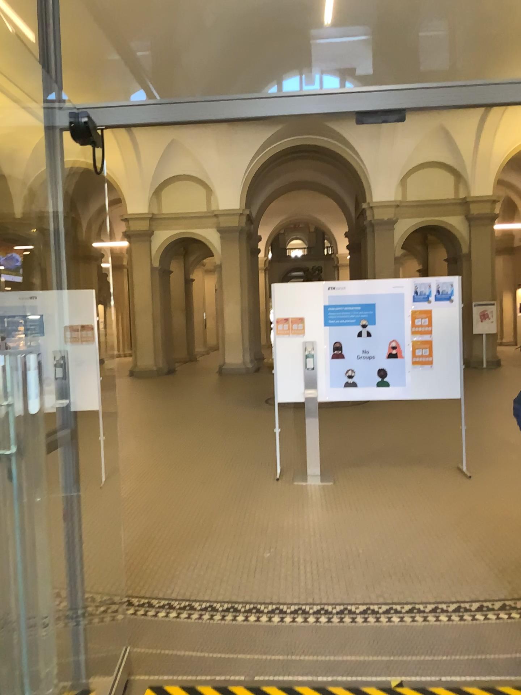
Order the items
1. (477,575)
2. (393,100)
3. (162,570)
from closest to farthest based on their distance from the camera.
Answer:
(393,100) → (477,575) → (162,570)

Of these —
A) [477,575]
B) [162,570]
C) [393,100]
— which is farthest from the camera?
[162,570]

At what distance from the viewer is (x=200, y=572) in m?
3.56

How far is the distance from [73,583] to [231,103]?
1.91 metres

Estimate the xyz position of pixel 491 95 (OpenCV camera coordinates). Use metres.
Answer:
(0.93, -0.99, 2.33)

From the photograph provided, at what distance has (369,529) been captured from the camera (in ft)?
13.8

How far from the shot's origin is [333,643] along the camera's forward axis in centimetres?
273

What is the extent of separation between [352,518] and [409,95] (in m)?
3.15

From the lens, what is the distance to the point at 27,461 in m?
1.46

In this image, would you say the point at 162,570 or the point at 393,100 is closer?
the point at 393,100

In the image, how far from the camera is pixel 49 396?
1.49m

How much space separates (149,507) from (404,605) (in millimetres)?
2436

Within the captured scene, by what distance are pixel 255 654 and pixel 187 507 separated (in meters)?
2.19

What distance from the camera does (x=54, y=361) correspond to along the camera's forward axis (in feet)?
4.92

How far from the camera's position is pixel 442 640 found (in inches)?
106

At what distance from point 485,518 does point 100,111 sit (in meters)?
3.76

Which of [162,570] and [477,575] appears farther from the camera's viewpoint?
[162,570]

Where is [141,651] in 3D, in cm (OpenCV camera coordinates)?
(-56, 147, 273)

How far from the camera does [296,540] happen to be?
404 centimetres

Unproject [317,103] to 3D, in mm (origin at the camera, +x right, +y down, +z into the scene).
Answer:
(238, -968, 2363)

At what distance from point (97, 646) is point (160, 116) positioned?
96.0 inches

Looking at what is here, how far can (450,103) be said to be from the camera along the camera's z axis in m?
2.36
